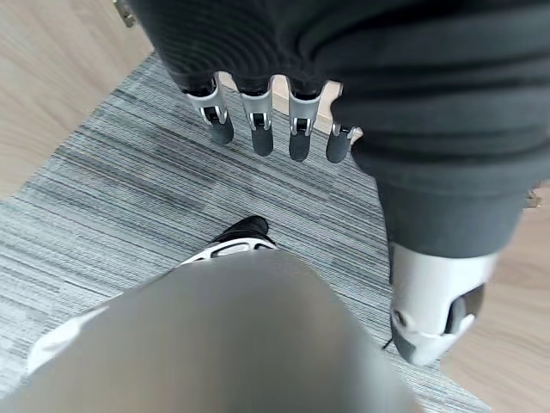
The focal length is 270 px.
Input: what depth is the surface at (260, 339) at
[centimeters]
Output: Estimated at 12.0 centimeters.
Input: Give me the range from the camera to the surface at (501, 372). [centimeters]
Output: The surface at (501, 372) sits about 51.1 centimeters away.
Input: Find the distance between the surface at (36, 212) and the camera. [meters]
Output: Its depth is about 0.532 meters.
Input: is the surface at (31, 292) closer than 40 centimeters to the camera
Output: No.
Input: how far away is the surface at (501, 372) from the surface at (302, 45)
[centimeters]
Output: Just about 69.1 centimeters.
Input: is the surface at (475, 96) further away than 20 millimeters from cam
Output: Yes.
